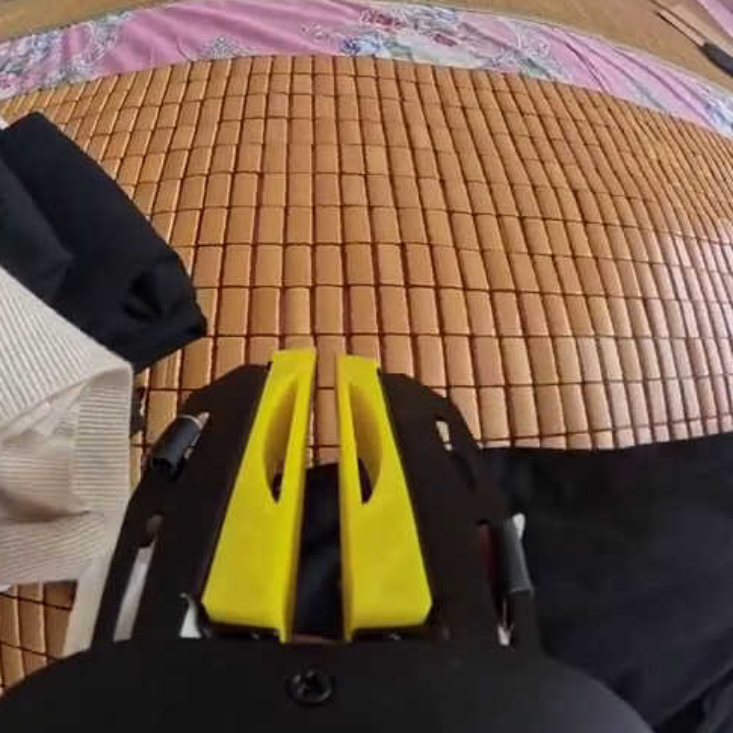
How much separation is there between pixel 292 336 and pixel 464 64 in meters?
0.48

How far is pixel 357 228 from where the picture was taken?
0.39 m

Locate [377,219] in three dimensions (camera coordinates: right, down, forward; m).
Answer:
(0.012, -0.139, 0.393)

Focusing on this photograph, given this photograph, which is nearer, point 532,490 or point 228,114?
point 532,490

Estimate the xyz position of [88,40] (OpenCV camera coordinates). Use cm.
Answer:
(-44.9, -54.3, 47.9)

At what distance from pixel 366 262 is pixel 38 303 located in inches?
10.85

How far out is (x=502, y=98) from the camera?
0.49 metres

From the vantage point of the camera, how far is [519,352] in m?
0.37

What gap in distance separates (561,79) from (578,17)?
0.33m

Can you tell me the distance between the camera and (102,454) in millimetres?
182

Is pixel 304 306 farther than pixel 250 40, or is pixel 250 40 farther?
pixel 250 40

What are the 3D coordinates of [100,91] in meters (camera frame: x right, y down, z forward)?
(-0.353, -0.374, 0.431)

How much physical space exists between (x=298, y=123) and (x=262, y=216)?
0.14 meters

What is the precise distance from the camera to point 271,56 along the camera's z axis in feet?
1.54

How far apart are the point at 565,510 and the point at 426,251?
0.26 meters

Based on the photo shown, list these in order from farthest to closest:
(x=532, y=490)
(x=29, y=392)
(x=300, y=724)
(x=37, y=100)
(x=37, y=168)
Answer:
(x=37, y=100)
(x=532, y=490)
(x=37, y=168)
(x=29, y=392)
(x=300, y=724)

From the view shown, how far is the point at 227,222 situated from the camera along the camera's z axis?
377mm

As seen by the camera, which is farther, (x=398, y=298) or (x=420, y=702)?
(x=398, y=298)

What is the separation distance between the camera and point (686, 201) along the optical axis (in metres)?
0.48

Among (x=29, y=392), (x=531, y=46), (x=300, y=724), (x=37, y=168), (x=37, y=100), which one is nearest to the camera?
(x=300, y=724)

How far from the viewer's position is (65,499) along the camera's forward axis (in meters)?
0.16

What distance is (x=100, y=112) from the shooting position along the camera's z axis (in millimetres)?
417

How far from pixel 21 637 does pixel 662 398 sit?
2.054 feet
